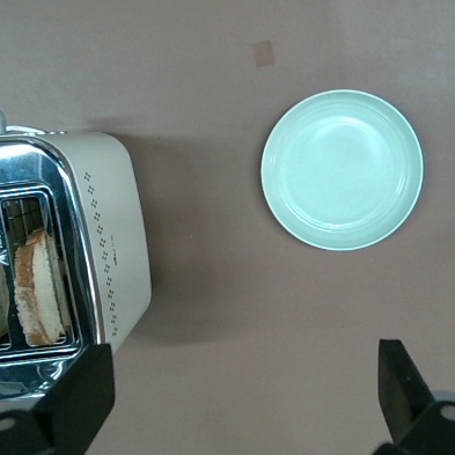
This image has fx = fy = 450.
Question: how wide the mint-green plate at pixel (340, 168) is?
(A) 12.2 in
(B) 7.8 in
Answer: B

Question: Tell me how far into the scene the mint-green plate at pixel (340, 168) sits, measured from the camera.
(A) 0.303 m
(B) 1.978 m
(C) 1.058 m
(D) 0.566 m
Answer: D

